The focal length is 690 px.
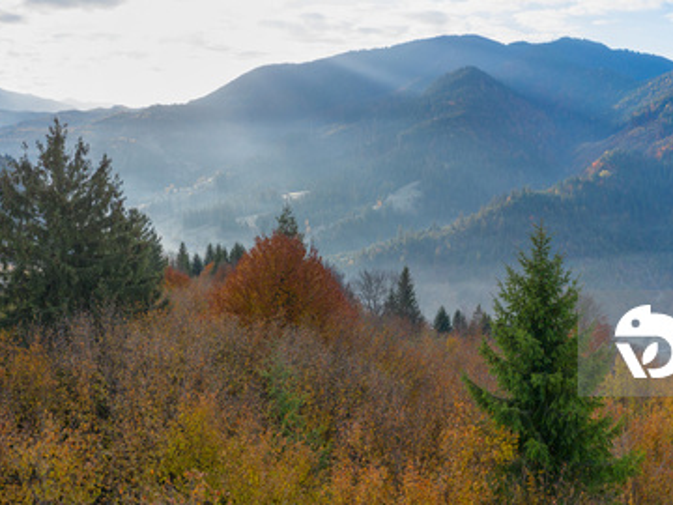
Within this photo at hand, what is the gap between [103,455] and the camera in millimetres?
22245

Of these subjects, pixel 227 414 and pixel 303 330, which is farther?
pixel 303 330

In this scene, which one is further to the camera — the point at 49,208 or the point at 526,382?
the point at 49,208

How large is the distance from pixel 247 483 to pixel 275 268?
977 inches

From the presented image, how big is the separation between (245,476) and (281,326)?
23.0 m

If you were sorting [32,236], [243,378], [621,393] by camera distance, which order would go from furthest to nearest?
[621,393], [32,236], [243,378]

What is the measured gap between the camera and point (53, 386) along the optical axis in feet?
90.4

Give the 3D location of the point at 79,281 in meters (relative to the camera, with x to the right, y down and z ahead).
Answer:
(-13.85, 1.56, 35.91)

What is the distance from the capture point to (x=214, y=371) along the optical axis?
29508mm

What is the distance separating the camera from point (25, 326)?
3456cm

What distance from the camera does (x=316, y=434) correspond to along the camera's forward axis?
2583 cm

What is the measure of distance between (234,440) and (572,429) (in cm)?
1078

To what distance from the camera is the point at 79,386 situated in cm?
2657

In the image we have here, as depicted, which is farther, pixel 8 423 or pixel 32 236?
pixel 32 236

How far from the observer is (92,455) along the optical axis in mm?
21834

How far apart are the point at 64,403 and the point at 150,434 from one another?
628 cm

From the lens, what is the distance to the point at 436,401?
32221mm

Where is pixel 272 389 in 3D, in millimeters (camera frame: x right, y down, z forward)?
(-2592, 5445, 27050)

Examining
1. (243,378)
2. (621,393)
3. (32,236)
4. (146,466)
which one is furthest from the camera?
(621,393)

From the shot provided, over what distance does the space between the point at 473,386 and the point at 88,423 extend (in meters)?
13.7

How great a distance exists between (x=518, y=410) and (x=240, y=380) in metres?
12.5

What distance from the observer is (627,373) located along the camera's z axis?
66.9 meters

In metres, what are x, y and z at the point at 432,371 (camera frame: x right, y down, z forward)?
(5.96, 7.46, 43.71)
